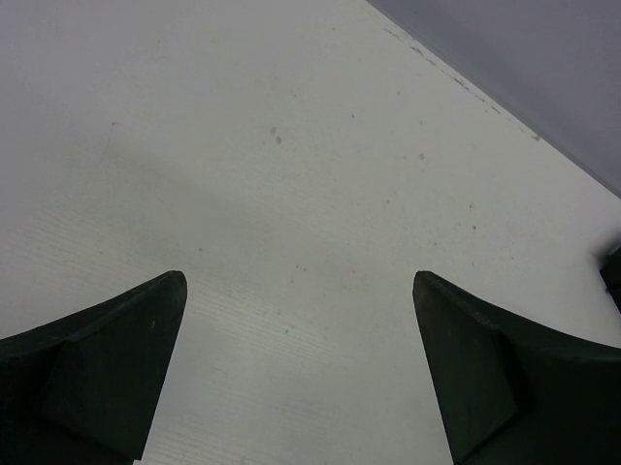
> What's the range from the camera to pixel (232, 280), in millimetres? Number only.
321
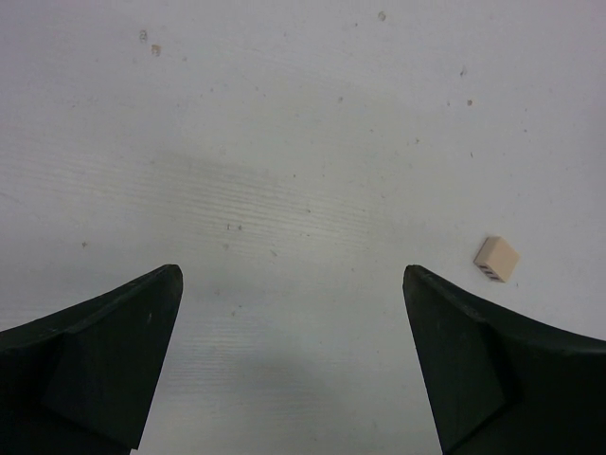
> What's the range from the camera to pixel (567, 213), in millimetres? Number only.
382
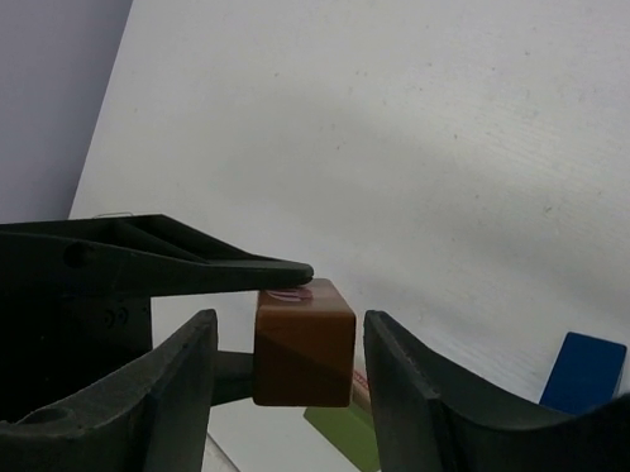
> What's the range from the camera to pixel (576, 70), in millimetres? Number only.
292
